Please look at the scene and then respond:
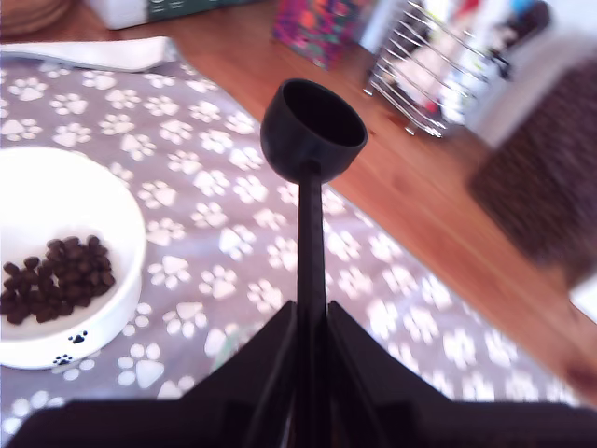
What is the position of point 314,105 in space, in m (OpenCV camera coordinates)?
(0.005, -0.057, 0.198)

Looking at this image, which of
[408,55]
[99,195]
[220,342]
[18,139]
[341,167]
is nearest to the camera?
[341,167]

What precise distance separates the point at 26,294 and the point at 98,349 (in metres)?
0.062

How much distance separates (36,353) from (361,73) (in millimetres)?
516

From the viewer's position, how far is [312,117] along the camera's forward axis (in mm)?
199

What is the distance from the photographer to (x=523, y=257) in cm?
48.1

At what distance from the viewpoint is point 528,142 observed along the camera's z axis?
1.434 feet

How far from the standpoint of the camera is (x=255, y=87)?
52.8 cm

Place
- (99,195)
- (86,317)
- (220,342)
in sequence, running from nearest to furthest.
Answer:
1. (86,317)
2. (99,195)
3. (220,342)

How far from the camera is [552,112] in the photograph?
16.14 inches

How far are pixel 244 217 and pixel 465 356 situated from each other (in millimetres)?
241

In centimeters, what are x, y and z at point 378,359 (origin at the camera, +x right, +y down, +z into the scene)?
(1.6, 2.9, 9.3)

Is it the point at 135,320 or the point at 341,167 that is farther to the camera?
the point at 135,320

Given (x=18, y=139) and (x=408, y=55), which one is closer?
(x=18, y=139)

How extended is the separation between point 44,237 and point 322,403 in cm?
27.8

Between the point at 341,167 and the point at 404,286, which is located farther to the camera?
the point at 404,286

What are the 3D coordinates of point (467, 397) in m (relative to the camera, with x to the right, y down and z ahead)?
(0.139, 0.145, 0.362)

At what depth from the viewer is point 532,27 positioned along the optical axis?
1.334 ft

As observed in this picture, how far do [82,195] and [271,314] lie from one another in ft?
0.562

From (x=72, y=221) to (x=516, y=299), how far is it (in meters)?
0.419

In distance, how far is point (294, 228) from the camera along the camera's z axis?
412 millimetres

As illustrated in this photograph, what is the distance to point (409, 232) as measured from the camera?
0.456m

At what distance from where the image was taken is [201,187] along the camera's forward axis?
41.5 cm
